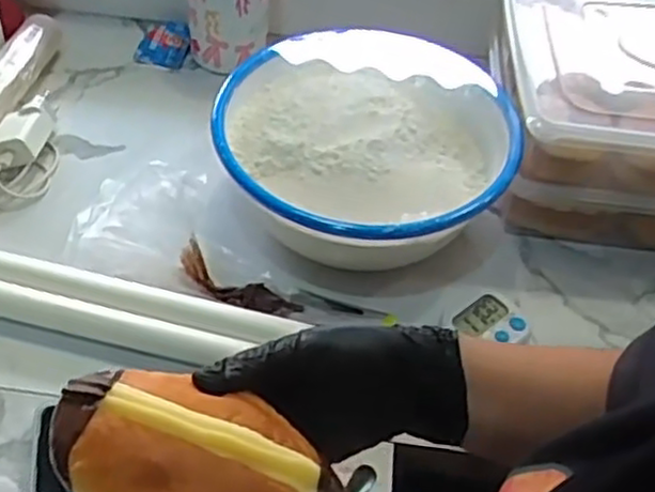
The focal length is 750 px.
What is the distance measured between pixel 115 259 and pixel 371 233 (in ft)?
0.711

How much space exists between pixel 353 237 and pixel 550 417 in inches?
8.22

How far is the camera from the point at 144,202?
63.9 centimetres

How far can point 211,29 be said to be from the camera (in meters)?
0.780

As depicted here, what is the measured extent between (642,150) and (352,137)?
0.761 feet

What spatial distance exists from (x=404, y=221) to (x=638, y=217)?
0.236 m

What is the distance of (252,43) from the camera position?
80.2 cm

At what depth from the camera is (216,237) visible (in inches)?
25.38

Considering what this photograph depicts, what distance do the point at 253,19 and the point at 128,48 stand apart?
0.519 feet

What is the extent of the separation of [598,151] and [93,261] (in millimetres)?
419

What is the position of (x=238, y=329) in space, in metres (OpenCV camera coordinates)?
(-0.068, 0.064, 0.574)

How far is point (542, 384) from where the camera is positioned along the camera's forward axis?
414mm

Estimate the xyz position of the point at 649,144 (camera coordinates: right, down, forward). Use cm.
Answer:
(25.2, -8.0, 59.2)

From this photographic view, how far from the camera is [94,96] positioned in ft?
2.585

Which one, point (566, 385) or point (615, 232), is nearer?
point (566, 385)

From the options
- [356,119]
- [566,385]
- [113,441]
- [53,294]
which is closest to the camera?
[113,441]

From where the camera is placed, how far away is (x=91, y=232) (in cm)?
62.8

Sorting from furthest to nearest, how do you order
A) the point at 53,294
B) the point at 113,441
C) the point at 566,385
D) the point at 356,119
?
the point at 356,119 → the point at 53,294 → the point at 566,385 → the point at 113,441

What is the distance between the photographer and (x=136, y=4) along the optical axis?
0.862 meters

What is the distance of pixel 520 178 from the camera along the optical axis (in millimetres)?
631

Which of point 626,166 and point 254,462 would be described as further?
point 626,166

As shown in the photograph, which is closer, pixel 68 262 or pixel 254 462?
pixel 254 462

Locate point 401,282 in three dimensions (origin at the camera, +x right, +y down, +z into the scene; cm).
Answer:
(6.3, 3.1, 64.2)
